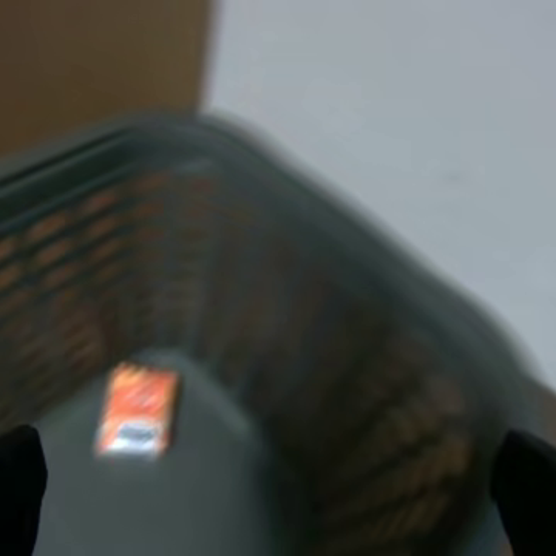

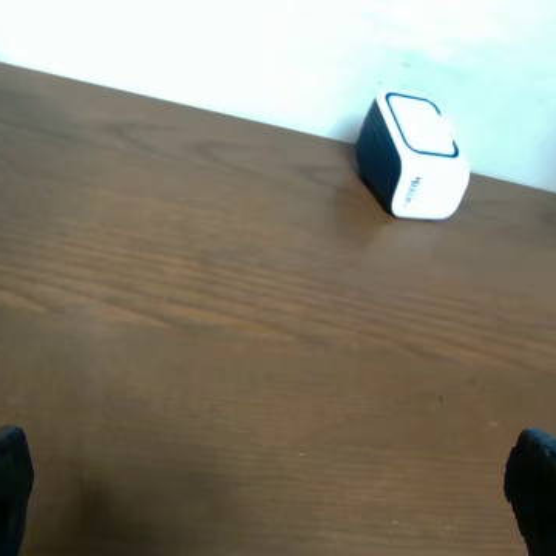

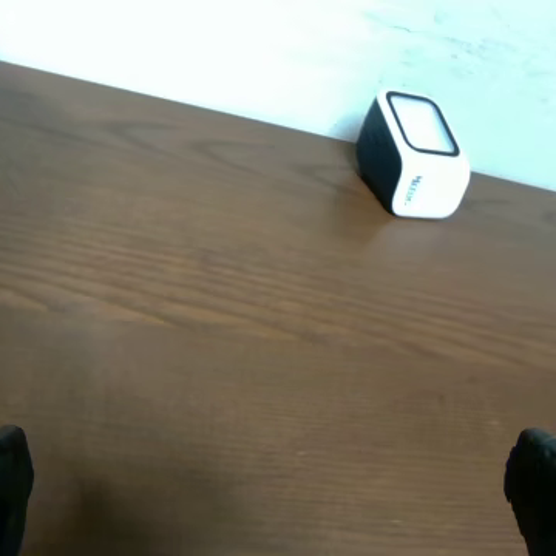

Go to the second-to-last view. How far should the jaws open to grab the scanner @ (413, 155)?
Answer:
12.0 centimetres
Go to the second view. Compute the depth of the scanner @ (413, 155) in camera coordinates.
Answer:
I'd estimate 47.2 centimetres.
